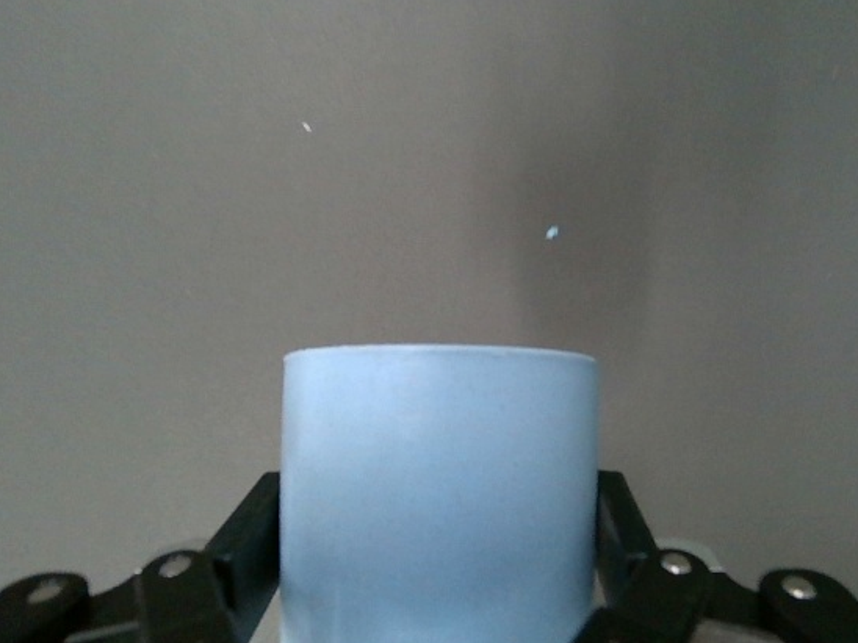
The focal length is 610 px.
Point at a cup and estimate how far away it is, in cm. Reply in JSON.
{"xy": [440, 465], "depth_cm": 10.8}
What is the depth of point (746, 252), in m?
0.350
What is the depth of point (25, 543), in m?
0.339
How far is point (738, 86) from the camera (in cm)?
34.9
